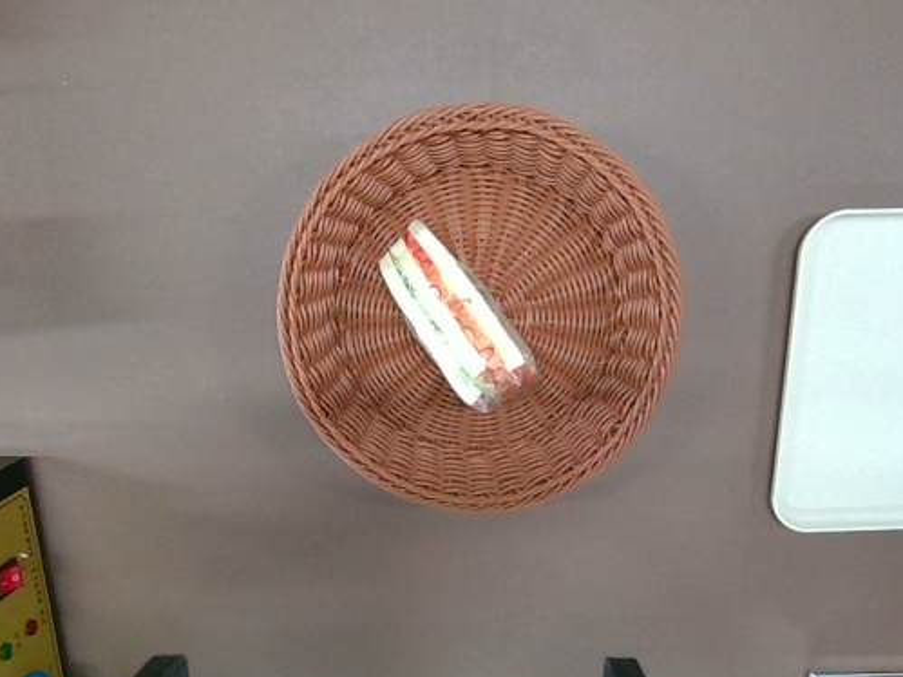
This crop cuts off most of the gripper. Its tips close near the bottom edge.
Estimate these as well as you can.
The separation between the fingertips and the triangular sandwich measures thirty-four centimetres.
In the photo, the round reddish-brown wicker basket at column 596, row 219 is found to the right of the gripper.
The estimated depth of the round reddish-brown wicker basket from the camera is fifty-two centimetres.
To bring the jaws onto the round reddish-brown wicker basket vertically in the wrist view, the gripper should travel sixteen centimetres up.
